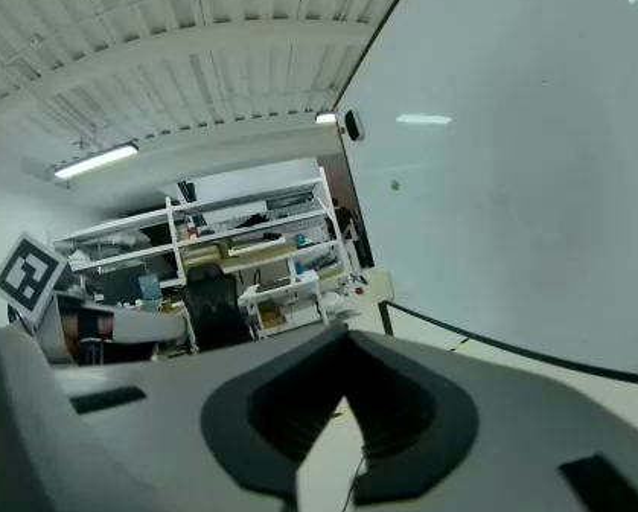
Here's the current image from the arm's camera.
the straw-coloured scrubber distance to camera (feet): Not in view.
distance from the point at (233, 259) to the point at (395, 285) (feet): 8
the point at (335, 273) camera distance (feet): 10
